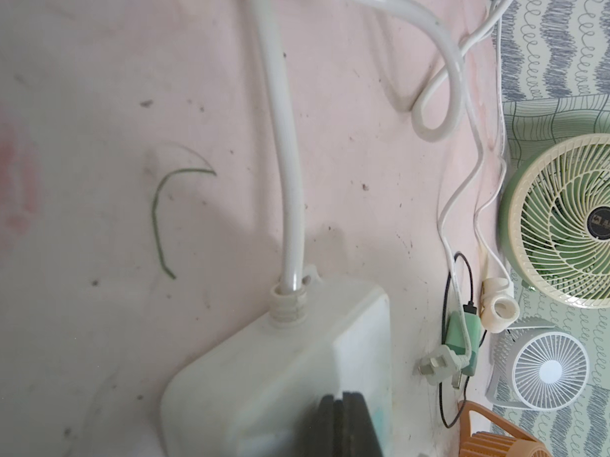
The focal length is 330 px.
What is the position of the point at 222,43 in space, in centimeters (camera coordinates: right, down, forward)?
(-2.2, -4.8, 9.5)

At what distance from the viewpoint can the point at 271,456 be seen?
0.08 metres

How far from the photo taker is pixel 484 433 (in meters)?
0.36

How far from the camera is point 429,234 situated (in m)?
0.25

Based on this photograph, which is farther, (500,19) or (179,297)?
(500,19)

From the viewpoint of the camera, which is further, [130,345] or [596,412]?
[596,412]

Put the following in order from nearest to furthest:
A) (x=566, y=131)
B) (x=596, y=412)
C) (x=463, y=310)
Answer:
(x=463, y=310)
(x=566, y=131)
(x=596, y=412)

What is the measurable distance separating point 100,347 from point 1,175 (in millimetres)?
38

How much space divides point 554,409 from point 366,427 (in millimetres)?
636

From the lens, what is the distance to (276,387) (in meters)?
0.08

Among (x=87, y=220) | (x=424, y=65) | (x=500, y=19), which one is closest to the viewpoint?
(x=87, y=220)

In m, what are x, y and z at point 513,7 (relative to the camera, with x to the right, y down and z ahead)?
(0.239, -0.237, 0.353)

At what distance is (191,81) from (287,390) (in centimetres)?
7.7

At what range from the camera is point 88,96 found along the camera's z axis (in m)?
0.07

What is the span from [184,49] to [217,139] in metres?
0.02

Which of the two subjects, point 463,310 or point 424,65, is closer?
point 424,65

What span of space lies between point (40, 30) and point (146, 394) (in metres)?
0.08

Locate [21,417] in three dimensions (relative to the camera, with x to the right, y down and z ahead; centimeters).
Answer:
(-5.4, 3.4, 7.1)

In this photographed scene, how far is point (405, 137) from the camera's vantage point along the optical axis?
195 millimetres

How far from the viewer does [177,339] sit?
9.5cm

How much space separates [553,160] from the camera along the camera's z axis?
445 mm

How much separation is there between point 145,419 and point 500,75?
1.764 ft

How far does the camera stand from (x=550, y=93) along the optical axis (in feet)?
1.45
